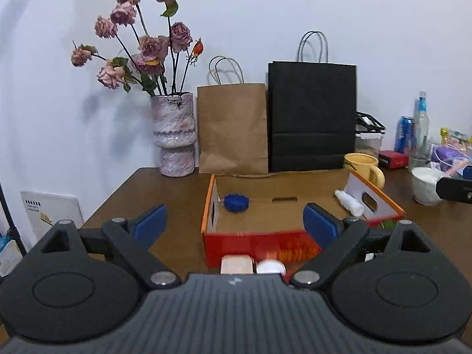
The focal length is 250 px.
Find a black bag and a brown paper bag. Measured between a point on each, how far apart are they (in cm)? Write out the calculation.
Black bag: pixel (311, 98), depth ≈ 64.5 cm
Brown paper bag: pixel (230, 111), depth ≈ 70.8 cm
Gap in the image plane ≈ 22.4 cm
Depth gap = 70.8 − 64.5 = 6.3 cm
Straight-line distance = √(gap in the image plane² + depth gap²) = √(22.4² + 6.3²) = 23.3 cm
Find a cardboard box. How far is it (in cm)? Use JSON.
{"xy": [278, 210], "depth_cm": 50.4}
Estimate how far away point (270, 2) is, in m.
0.670
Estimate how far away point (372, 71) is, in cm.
71.7
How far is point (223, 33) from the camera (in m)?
0.702
